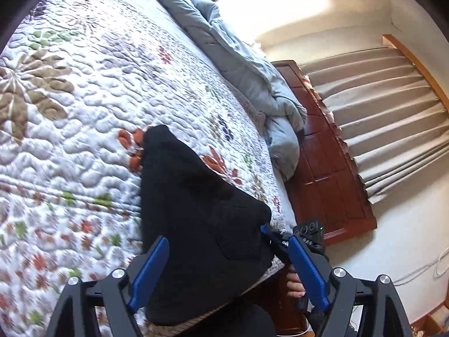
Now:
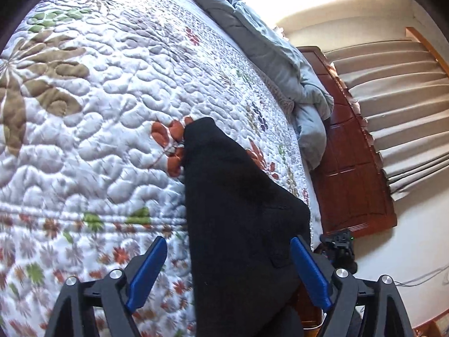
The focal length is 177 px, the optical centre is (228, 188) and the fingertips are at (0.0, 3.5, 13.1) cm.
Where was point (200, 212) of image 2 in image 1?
[153, 202]
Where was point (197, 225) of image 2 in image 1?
[151, 214]
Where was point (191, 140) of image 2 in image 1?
[147, 144]
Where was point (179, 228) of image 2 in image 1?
[137, 214]
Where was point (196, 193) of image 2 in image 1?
[150, 187]
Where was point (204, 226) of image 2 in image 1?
[157, 215]
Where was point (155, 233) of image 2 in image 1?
[115, 214]
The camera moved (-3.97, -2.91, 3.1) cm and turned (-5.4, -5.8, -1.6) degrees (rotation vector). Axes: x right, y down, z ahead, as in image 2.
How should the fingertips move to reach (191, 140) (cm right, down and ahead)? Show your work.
In image 1: (147, 144)
Lens distortion: too large to triangulate
Depth ≈ 16.5 cm
Right of the camera ≈ -3.5 cm
Down from the camera ≈ -4.7 cm
From the fingertips = (right, down, depth) − fingertips = (-3.5, -4.7, 16.5) − (0.0, 3.5, 13.1) = (-3.5, -8.2, 3.4) cm
Between the fingers? no
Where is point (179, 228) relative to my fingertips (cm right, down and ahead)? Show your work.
In image 1: (137, 214)
Lens distortion: noticeable, but triangulation still works here
Without the rotation = (137, 214) rotated by (5.4, 5.8, 1.6) degrees = (159, 194)
Shift in y = 194 − 228 = -34 px
Pixels from centre = 194 − 188 = 6 px
Depth = (focal length × move down − pixels from centre × move ahead) / shift = (177 × (-2.91) − 6 × 3.1) / (-34) = (-515.07 − 18.6) / (-34) = -533.67 / (-34) = 15.7 cm
Right of the camera ≈ -4.5 cm
Down from the camera ≈ 3.6 cm
From the fingertips = (right, down, depth) − fingertips = (-4.5, 3.6, 15.7) − (0.0, 3.5, 13.1) = (-4.5, 0.1, 2.6) cm
Between the fingers? no
